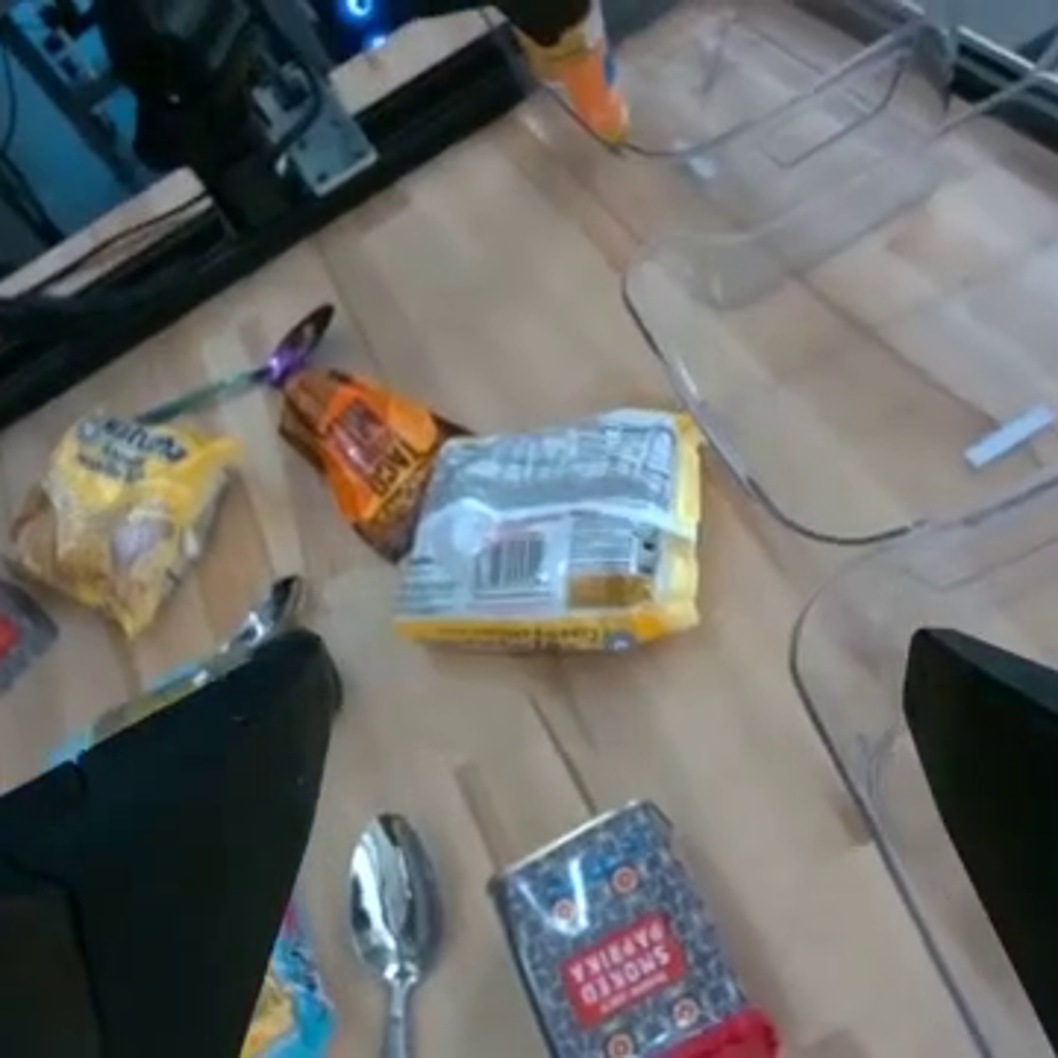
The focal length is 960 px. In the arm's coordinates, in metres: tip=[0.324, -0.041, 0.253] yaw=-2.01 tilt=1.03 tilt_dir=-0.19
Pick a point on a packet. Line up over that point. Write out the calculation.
Packet: pixel (551, 562)
Going straight down, the gripper lands at: (892, 1019)
Error right in the image ≈ -0.097 m
Error up in the image ≈ 0.167 m
Image right, in the arm's axes = (cos(yaw), sin(yaw)) = (cos(-2.01), sin(-2.01)) = (-0.425, -0.905)
Image up, in the arm's axes = (-sin(yaw), cos(yaw)) = (0.905, -0.425)
Move = error right × image right + error up × image up = -0.097 × (-0.425, -0.905) + 0.167 × (0.905, -0.425) = (0.192, 0.017) m
Target = tip + move = (0.324, -0.041) + (0.192, 0.017) = (0.516, -0.024) m
Length of the move = √(0.192² + 0.017²) = 0.193 m
Lined up before the move (within 0.02 m)? 0.193 ≥ 0.02, so no
